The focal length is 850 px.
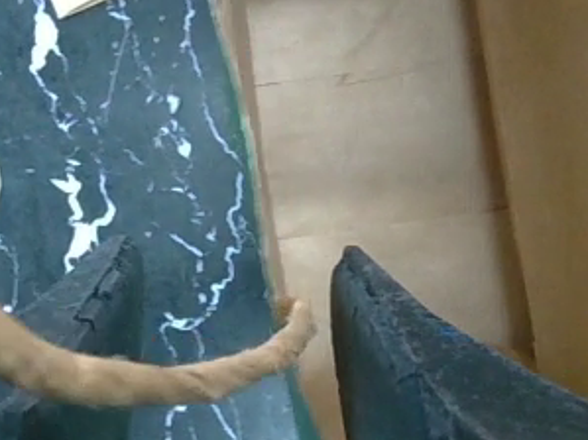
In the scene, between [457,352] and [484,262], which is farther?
[484,262]

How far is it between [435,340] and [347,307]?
2.3 cm

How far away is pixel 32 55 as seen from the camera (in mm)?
391

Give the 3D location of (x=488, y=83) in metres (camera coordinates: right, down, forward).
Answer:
(0.084, -0.060, 0.373)

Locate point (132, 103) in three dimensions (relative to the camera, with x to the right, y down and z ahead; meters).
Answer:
(-0.076, -0.055, 0.392)

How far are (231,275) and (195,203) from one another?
0.037 m

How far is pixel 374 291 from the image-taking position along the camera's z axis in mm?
118

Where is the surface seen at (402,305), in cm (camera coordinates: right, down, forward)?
(1.4, 1.1, 11.4)

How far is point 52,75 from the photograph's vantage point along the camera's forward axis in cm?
39.1

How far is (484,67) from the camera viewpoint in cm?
37.8

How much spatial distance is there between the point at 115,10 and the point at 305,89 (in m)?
0.098

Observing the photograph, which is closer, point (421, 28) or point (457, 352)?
point (457, 352)

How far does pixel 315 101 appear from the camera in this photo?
385mm

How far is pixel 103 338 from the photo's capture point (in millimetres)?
106

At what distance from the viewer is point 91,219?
15.50 inches

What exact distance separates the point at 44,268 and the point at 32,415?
0.331 metres

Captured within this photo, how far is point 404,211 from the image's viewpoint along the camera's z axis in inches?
15.28

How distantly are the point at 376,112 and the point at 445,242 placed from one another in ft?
0.217

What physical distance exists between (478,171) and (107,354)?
0.301 m

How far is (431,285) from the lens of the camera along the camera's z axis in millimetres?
389
